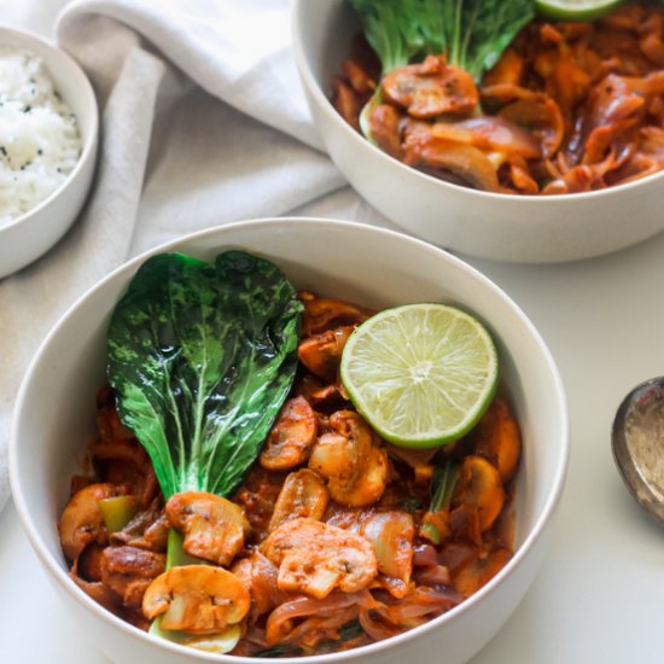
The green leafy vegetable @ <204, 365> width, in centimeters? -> Approx. 6.2 cm
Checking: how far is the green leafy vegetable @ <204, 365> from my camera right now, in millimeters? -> Approx. 547 mm
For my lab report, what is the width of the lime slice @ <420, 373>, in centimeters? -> Approx. 5.0 cm
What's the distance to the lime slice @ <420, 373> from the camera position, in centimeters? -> Approx. 53.2 cm
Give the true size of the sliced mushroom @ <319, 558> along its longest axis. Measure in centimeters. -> Approx. 3.5 cm
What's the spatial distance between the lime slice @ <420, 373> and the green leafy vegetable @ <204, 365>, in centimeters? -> Approx. 7.2 cm
